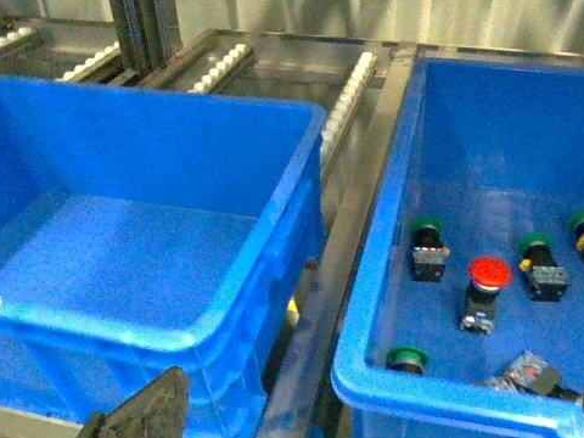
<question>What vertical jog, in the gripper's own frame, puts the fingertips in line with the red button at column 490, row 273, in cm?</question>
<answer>Down: 17 cm.</answer>
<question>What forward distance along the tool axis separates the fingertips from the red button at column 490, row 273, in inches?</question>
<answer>14 in.</answer>
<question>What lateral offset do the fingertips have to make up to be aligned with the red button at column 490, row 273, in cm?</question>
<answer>Right: 14 cm.</answer>
